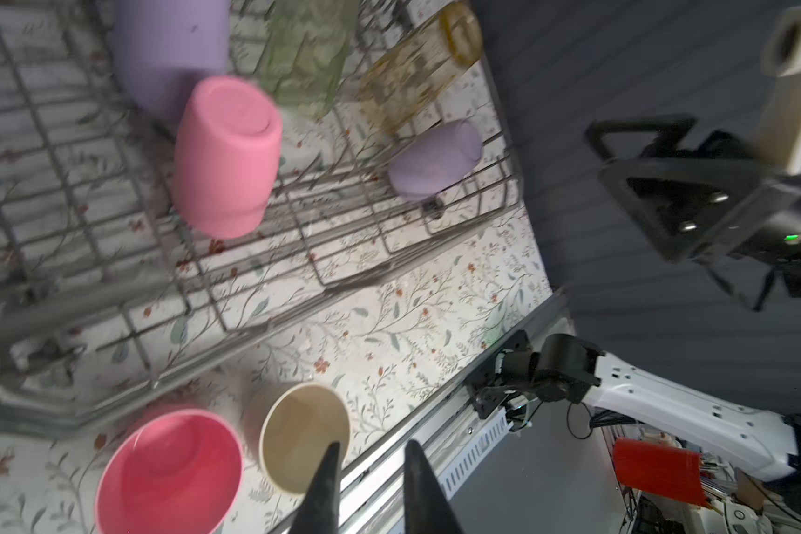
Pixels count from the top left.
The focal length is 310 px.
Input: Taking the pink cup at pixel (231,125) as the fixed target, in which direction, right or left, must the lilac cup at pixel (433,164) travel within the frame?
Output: Left.
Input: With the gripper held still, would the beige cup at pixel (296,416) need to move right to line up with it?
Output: Yes.
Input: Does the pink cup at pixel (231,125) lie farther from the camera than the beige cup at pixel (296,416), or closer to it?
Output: Closer.
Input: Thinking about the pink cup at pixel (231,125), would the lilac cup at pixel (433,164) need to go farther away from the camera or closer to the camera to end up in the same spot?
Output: Closer.
